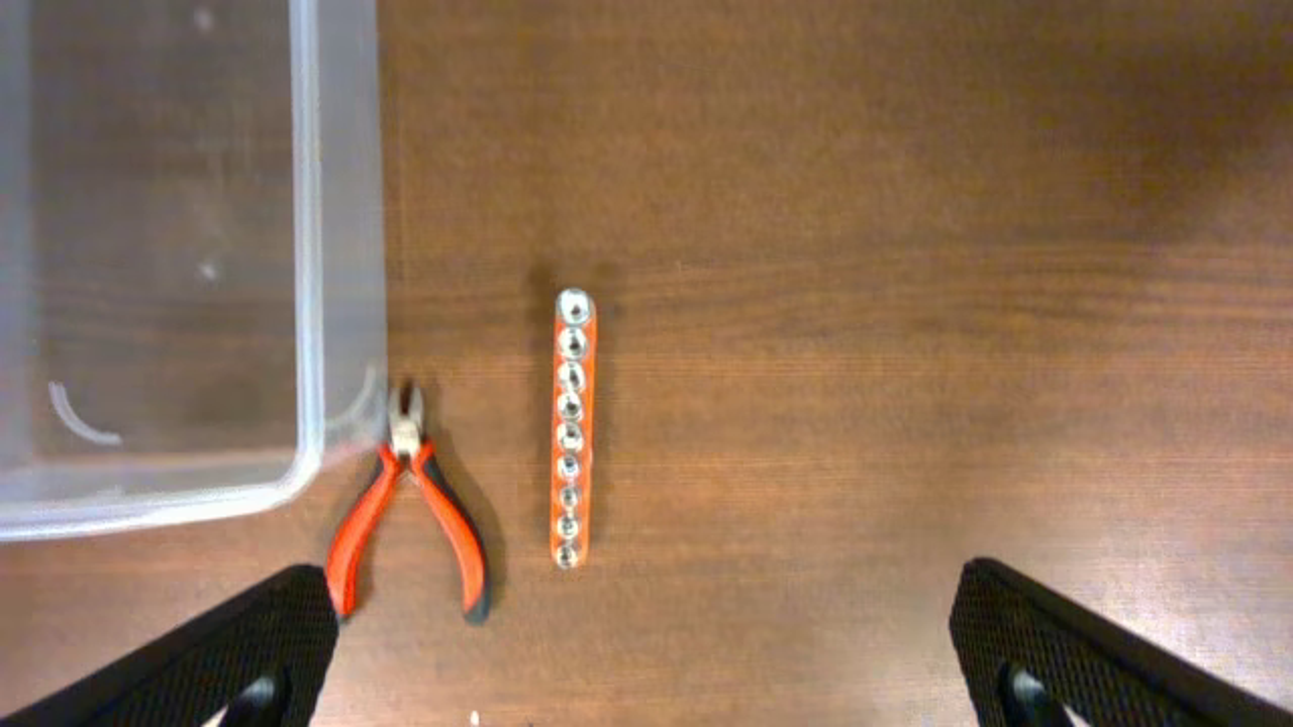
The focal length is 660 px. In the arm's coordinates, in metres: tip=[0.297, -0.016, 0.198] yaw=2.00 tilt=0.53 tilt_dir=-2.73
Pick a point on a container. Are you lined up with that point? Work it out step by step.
Container: pixel (340, 243)
Where the gripper would land: (642, 471)
Offset right in the image ≈ -0.111 m
Offset up in the image ≈ 0.086 m
Image right, in the arm's axes = (cos(yaw), sin(yaw)) = (cos(2.00), sin(2.00)) = (-0.416, 0.909)
Image up, in the arm's axes = (-sin(yaw), cos(yaw)) = (-0.909, -0.416)
Move = offset right × image right + offset up × image up = -0.111 × (-0.416, 0.909) + 0.086 × (-0.909, -0.416) = (-0.032, -0.137) m
Goal = tip + move = (0.297, -0.016) + (-0.032, -0.137) = (0.265, -0.153) m
Length of the move = √((-0.032)² + (-0.137)²) = 0.141 m
Lined up (within 0.02 m)? 0.141 ≥ 0.02, so no
